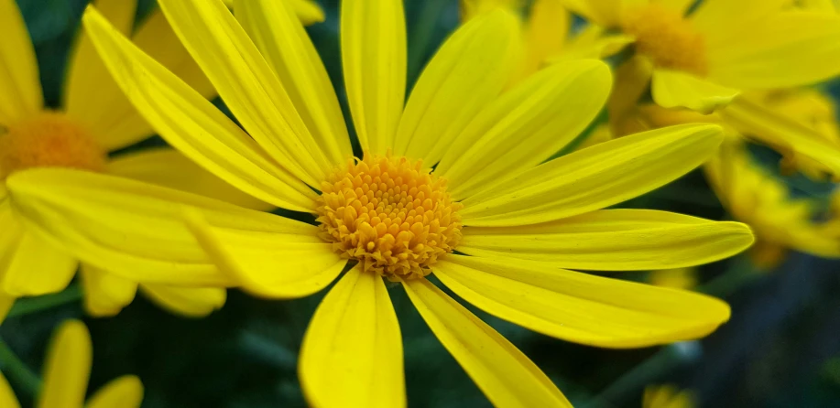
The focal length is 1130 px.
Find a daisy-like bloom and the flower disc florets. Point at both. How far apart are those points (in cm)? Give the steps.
Daisy-like bloom: at (767, 209), depth ≈ 16.6 cm
Flower disc florets: at (388, 216), depth ≈ 10.3 cm
Gap across the image ≈ 5.4 cm
Depth gap = 16.6 - 10.3 = 6.3 cm
Total distance = √(gap across the image² + depth gap²) = √(5.4² + 6.3²) = 8.3 cm
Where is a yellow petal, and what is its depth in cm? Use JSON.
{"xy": [615, 240], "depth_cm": 9.8}
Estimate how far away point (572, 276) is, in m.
0.095
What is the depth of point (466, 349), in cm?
8.9
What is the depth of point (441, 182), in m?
0.108
